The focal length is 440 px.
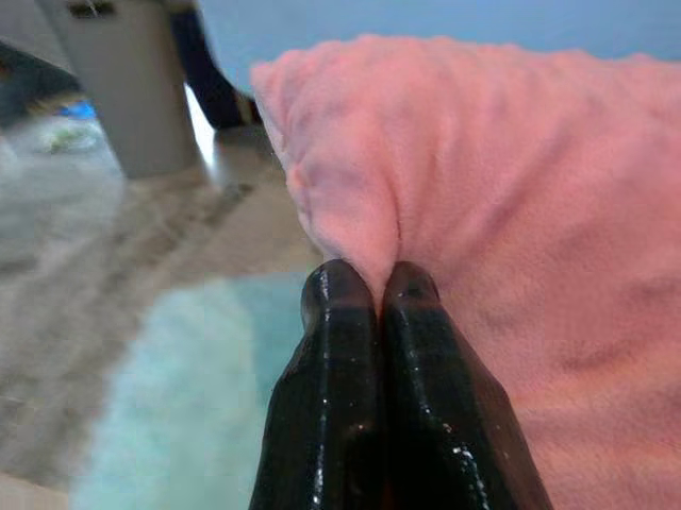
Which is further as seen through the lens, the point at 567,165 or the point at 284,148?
the point at 284,148

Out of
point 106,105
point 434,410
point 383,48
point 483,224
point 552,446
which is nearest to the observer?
point 434,410

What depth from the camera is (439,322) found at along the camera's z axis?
71 millimetres

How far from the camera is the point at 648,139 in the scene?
112 mm

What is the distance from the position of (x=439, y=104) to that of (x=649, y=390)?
0.269 ft

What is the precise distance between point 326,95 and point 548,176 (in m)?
0.07

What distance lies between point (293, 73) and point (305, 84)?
14 millimetres

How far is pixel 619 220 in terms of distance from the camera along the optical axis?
101 mm

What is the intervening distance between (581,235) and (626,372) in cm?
3.1

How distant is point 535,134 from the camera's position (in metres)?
0.11

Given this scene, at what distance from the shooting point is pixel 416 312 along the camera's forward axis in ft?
0.24

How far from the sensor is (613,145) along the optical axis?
0.363ft

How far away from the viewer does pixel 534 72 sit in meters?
0.13

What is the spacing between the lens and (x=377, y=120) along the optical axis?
111mm

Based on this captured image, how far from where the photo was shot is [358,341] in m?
0.07

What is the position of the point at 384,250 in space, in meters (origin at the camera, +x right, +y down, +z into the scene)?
(0.008, -0.001, 0.094)

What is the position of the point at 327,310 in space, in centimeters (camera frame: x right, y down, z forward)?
(-0.3, 1.0, 7.3)

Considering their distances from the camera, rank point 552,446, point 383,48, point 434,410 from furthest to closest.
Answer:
1. point 383,48
2. point 552,446
3. point 434,410

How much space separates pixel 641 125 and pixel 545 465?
0.09 m

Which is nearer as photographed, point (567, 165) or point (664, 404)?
point (664, 404)

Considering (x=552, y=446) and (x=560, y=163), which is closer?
(x=552, y=446)

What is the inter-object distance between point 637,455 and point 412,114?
0.293ft

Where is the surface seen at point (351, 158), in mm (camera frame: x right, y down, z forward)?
(1, -24, 107)
